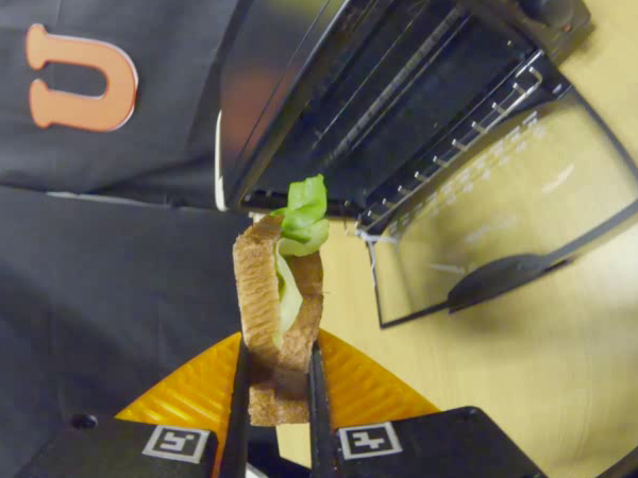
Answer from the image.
Is the gap between the camera and the orange ridged plate at pixel (370, 390) smaller than 7 centimetres? Return a boolean. -> false
Which one is closer to the lens, pixel (183, 221) or pixel (519, 254), in this image? -> pixel (519, 254)
Give me the depth of pixel (271, 383). -> around 12.6 centimetres
At what distance from the camera does pixel (438, 347) appear? -> around 33.1 centimetres
Could you estimate how far pixel (82, 280) is from the camera? -> around 76.0 centimetres
